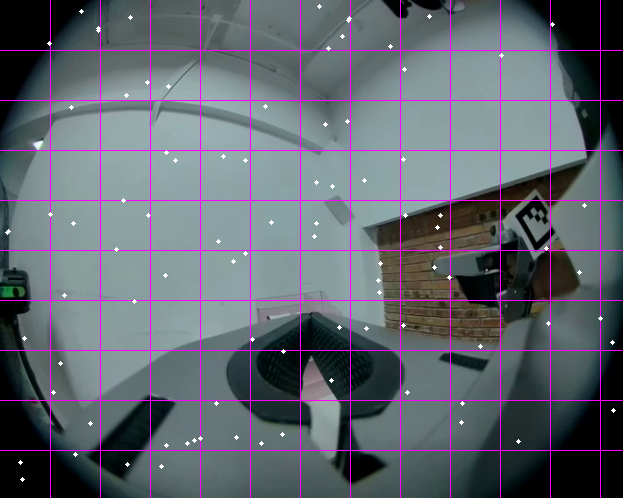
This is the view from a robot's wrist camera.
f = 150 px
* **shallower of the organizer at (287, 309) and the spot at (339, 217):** the organizer at (287, 309)
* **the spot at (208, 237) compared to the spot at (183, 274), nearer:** the spot at (183, 274)
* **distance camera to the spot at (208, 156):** 24.2 inches
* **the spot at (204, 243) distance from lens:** 22.6 inches
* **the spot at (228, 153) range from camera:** 26.9 inches
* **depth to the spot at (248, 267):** 26.5 inches
